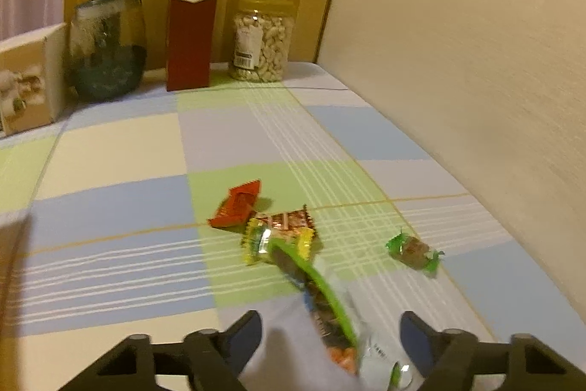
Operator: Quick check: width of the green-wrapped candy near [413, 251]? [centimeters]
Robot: 2.3
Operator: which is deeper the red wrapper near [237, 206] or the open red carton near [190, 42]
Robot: open red carton
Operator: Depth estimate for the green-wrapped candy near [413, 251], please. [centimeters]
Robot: 24.0
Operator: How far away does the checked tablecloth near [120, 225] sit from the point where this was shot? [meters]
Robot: 0.212
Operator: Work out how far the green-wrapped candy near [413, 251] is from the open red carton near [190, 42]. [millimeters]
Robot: 404
